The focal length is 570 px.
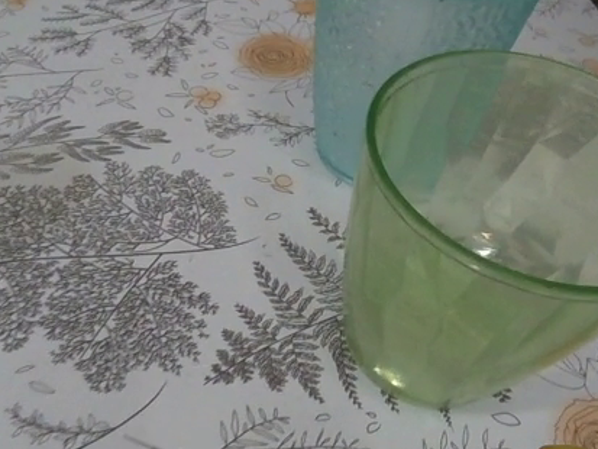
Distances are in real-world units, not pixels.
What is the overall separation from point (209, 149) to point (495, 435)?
16.6cm

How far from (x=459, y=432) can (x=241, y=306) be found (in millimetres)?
87

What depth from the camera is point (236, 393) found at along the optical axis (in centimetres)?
18.8

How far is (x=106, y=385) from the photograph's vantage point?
0.600ft

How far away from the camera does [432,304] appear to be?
0.461 ft

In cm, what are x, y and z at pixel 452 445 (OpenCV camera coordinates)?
(5.0, 7.3, 18.7)

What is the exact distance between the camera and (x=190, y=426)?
0.178m

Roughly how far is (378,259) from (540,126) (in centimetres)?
6.6

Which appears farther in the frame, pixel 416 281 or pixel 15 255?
pixel 15 255

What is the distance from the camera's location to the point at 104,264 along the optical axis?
214mm

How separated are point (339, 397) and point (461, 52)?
0.375 ft

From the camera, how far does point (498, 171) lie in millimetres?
184

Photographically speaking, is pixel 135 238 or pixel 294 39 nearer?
pixel 135 238

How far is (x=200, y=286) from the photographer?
0.700ft

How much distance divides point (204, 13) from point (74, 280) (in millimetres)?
194

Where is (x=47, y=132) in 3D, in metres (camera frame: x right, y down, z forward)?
(-0.117, -0.043, 0.256)

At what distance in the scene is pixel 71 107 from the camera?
26.9 cm

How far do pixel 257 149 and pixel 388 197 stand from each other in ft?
0.471

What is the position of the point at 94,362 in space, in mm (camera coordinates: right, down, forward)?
(-71, 48, 187)

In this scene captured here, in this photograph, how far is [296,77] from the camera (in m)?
0.304

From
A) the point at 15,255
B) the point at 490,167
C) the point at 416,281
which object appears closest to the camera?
the point at 416,281

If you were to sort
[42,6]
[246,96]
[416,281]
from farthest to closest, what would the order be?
1. [42,6]
2. [246,96]
3. [416,281]

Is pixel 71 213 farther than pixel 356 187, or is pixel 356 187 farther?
pixel 71 213
